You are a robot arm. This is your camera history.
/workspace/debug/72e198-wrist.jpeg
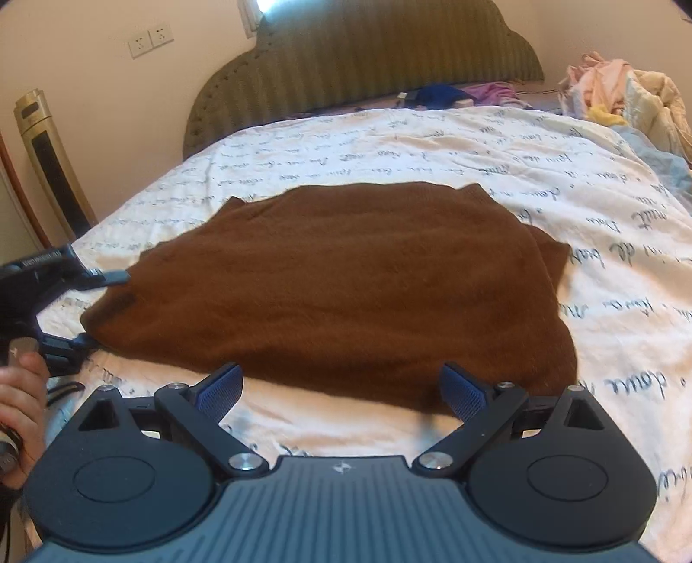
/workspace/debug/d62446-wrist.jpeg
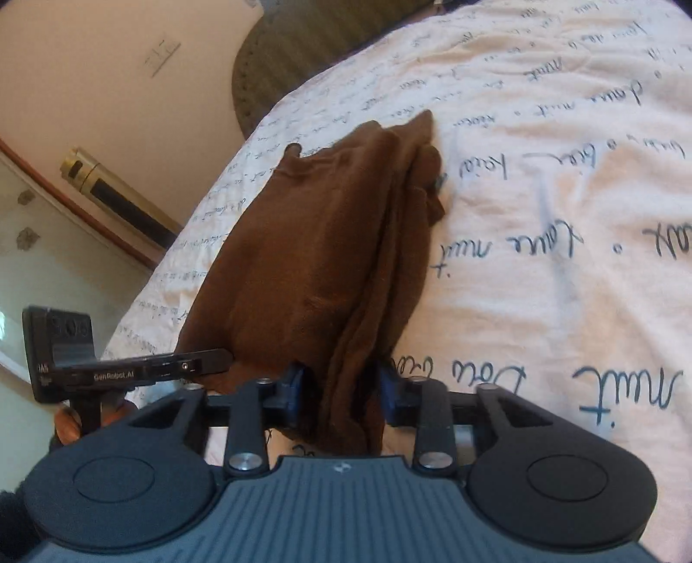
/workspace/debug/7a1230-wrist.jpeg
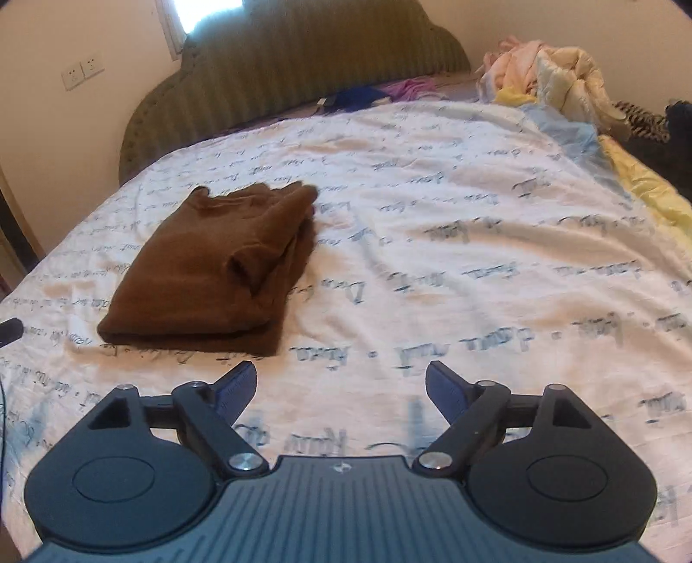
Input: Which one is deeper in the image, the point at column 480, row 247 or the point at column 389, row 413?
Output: the point at column 480, row 247
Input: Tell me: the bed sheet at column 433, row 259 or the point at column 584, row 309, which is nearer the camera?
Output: the point at column 584, row 309
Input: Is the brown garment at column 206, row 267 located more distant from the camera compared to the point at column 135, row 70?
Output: no
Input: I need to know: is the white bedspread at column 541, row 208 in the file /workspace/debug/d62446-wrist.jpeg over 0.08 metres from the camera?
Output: yes
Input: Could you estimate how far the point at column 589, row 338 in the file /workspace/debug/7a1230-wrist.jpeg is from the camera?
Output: 0.165 metres
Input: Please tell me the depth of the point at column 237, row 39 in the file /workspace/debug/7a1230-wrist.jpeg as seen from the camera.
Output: 0.974 metres
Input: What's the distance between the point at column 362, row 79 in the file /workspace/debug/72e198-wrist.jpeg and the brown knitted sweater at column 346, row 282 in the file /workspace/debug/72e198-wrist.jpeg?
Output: 1.293 metres
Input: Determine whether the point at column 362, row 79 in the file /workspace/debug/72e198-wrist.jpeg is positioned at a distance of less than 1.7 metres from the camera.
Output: yes
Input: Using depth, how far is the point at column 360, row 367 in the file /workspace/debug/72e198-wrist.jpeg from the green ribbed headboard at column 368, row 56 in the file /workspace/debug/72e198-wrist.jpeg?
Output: 1.400 metres
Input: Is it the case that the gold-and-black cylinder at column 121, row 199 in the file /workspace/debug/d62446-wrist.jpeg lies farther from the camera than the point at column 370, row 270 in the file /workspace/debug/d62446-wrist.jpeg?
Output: yes
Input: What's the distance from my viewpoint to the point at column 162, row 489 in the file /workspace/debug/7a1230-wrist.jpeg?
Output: 0.044 metres
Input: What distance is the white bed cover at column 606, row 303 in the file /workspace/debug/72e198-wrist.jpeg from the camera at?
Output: 0.181 metres
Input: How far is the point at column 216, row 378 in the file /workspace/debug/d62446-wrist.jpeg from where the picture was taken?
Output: 0.203 metres
